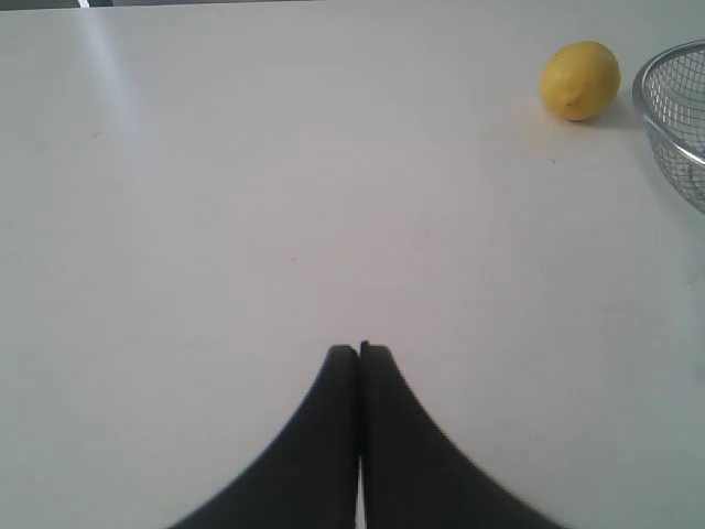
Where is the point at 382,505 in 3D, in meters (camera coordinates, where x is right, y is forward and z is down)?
(0.004, 0.065, 0.032)

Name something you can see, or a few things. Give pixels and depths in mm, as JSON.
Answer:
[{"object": "lemon", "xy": [578, 78], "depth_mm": 370}]

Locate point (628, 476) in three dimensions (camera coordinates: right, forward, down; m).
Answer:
(0.110, 0.217, 0.094)

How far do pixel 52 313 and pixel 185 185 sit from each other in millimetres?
121

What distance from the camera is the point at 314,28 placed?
0.589 metres

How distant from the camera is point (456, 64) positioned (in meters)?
0.505

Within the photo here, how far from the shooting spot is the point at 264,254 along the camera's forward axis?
1.047 ft

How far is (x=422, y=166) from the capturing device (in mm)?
382

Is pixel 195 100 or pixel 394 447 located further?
pixel 195 100

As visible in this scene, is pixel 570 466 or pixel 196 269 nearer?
pixel 570 466

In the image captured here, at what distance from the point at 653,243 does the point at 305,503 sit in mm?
312

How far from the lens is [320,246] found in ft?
1.058

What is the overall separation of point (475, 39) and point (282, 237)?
339 millimetres

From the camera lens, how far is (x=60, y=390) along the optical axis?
0.255 meters

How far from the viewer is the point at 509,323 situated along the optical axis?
276mm

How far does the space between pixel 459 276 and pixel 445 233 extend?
0.119 feet

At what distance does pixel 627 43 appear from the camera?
20.33 inches

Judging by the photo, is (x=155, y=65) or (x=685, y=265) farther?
(x=155, y=65)
